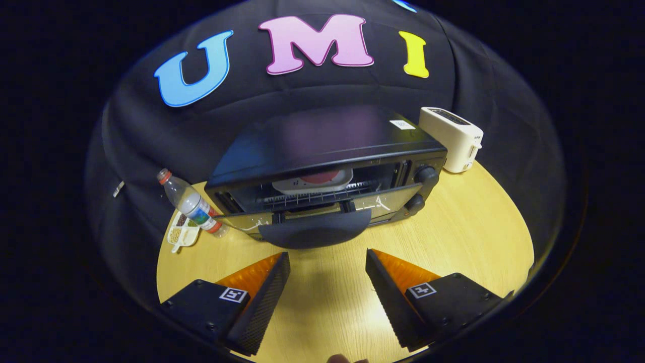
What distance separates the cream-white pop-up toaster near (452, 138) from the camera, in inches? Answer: Roughly 12.9 inches
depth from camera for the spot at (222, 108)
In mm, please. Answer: Roughly 415 millimetres
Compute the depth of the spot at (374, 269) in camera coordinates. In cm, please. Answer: Roughly 11.2 centimetres
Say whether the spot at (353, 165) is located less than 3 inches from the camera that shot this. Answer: No
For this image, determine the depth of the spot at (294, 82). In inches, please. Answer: Roughly 16.9 inches
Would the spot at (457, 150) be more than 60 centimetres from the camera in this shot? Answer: No
